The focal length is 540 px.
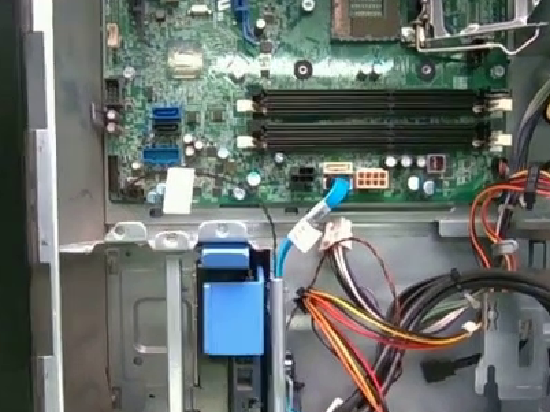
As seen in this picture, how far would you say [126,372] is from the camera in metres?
0.338

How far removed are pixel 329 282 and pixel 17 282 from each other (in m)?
0.210

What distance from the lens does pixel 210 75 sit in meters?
0.333

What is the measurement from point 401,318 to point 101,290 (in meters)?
0.179

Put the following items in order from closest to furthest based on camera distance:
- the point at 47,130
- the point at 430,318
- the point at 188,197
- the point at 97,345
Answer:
1. the point at 47,130
2. the point at 188,197
3. the point at 97,345
4. the point at 430,318

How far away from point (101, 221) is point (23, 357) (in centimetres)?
16.6

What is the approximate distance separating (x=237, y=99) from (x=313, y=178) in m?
0.067

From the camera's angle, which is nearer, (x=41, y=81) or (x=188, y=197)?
(x=41, y=81)

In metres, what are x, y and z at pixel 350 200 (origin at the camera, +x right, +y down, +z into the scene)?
(0.046, -0.003, 0.337)

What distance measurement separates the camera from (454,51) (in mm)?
340

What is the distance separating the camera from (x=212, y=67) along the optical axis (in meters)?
0.333

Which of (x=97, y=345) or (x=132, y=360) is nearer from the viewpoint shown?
(x=97, y=345)

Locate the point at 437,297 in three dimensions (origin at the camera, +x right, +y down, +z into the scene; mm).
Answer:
(91, 51, 303)

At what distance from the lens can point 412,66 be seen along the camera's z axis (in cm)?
34.0

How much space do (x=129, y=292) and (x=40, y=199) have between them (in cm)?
17.3

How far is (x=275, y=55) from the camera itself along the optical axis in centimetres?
33.6

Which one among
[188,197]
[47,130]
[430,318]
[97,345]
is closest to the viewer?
[47,130]

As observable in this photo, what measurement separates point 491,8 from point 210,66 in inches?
6.86

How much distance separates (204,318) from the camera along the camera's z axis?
18.9 cm

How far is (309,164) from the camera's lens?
334 mm

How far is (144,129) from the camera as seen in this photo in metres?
0.329

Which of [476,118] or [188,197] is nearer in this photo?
[188,197]

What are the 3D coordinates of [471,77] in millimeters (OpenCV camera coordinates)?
(120, -78, 341)
